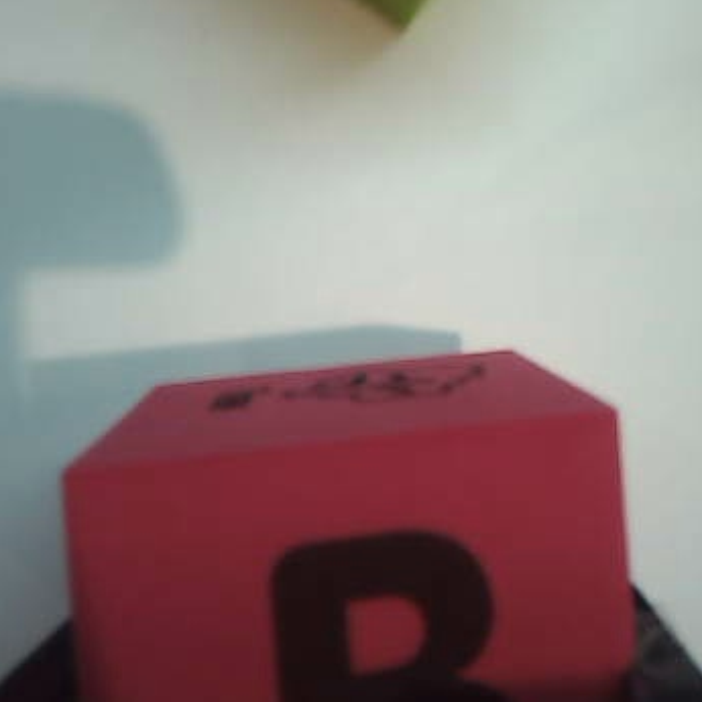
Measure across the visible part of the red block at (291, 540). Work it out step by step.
True size ~ 5.0 cm
Edge pixels: (70, 540), (623, 540)
Apparent size = 623 - 70 = 553 px
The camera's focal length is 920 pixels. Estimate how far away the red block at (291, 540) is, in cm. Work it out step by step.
Depth = focal length * true size / apparent size = 920 * 5.0 / 553 = 8.3 cm
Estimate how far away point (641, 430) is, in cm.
15.7
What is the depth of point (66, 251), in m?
0.137
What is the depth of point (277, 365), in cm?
14.3
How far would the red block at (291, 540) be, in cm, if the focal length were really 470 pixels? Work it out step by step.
Depth = focal length * true size / apparent size = 470 * 5.0 / 553 = 4.2 cm
